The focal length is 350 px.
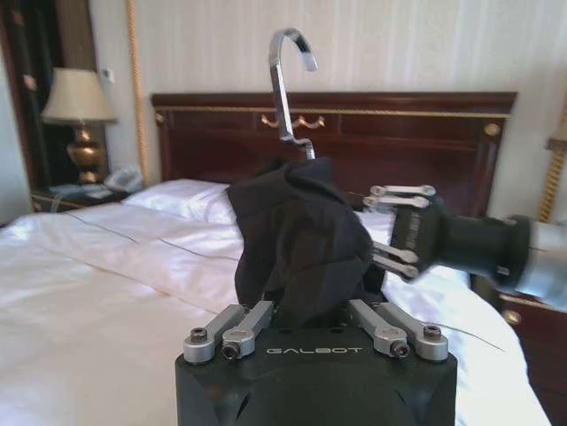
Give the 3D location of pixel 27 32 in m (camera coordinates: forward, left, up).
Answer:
(2.941, 2.190, 1.570)

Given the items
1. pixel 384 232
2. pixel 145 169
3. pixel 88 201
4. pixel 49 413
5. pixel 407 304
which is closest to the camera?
pixel 49 413

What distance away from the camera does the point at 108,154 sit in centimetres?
261.3

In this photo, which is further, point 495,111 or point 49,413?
point 495,111

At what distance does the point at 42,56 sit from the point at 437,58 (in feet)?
10.798

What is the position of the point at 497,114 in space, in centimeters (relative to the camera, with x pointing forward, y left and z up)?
(138.8, -84.9, 41.4)

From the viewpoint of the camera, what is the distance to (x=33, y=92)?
3053 mm

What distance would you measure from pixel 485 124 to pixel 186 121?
159.9cm

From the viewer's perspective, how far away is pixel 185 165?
222.2 centimetres

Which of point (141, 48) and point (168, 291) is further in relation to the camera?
point (141, 48)

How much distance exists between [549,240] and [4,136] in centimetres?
390.8

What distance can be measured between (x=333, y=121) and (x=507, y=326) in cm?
118.1

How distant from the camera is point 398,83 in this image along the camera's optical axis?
62.95 inches

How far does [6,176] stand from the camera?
309.2 cm

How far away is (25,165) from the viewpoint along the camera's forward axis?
10.387 ft

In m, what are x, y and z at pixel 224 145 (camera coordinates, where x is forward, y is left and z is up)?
(2.047, 0.358, 0.424)

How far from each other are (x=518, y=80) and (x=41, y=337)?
181.1 centimetres

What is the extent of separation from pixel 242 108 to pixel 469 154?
1161 mm

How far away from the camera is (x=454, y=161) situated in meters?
1.520

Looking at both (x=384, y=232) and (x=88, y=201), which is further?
(x=88, y=201)

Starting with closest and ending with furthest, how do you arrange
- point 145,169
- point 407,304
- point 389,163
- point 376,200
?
point 376,200 → point 407,304 → point 389,163 → point 145,169

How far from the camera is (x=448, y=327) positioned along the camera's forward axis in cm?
76.9

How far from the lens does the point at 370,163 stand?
1691mm
